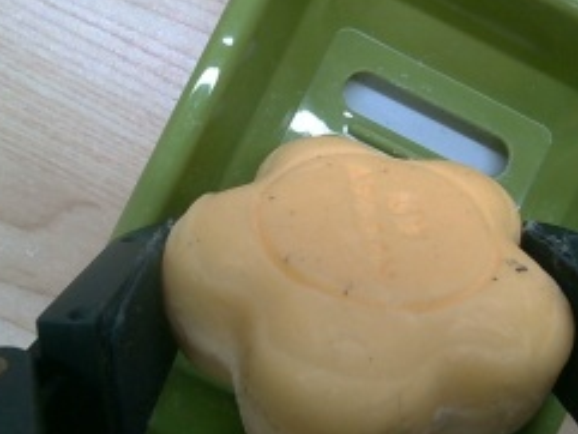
(1) From the camera, how far is the orange flower-shaped soap @ column 368, row 308? (in inches) Number only.
Solution: 2.6
(2) Is the spot at column 245, row 300 or is the spot at column 200, row 432 the farther one from the camera?
Solution: spot at column 200, row 432
(3) Looking at this photo, what's the depth of the spot at column 53, row 123? (in inches) Number only.
Solution: 5.3
(4) I'd like the distance from the camera to the spot at column 15, row 92. (in inches) Number only.
Solution: 5.3
